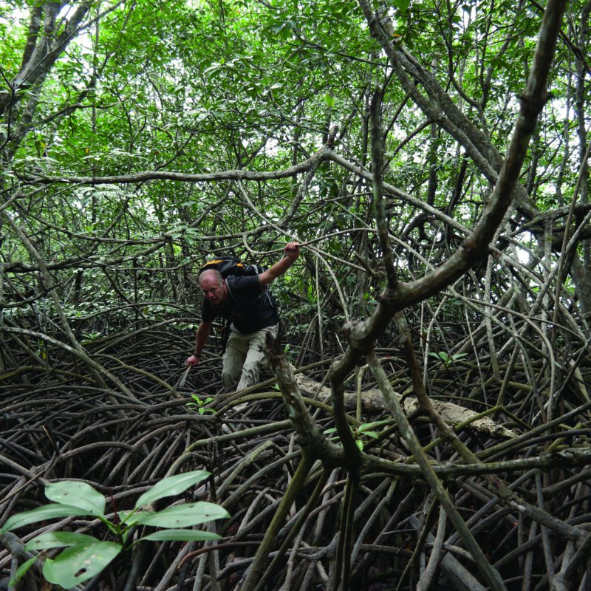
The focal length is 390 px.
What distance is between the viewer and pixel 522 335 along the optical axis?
202 centimetres

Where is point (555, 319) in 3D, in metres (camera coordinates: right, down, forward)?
(1.07, 0.10, 1.61)

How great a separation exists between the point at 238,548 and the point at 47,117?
3723mm

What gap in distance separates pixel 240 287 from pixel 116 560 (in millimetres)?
1907

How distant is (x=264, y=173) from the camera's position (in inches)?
117

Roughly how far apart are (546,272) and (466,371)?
2.76 feet

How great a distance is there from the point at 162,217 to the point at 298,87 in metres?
2.06

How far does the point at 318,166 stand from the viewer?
9.75 feet

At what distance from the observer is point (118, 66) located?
14.5 feet

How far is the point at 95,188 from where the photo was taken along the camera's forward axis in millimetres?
2463

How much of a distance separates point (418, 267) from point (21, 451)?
13.0 ft

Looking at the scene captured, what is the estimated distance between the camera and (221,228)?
18.8 feet

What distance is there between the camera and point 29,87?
307 cm

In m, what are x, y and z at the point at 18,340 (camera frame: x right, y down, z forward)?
(-2.17, 0.35, 3.07)

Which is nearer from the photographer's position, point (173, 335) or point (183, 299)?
point (173, 335)

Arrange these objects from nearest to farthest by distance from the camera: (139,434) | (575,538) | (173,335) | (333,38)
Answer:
(575,538) → (139,434) → (333,38) → (173,335)

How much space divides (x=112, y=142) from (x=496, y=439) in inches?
192

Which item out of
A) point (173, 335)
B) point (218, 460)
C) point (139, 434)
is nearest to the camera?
point (218, 460)

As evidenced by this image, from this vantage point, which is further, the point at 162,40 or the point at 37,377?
the point at 162,40

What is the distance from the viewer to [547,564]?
1.02m

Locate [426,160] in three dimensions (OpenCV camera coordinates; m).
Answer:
(1.23, -1.27, 3.68)

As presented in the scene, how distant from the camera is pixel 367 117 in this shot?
9.69ft
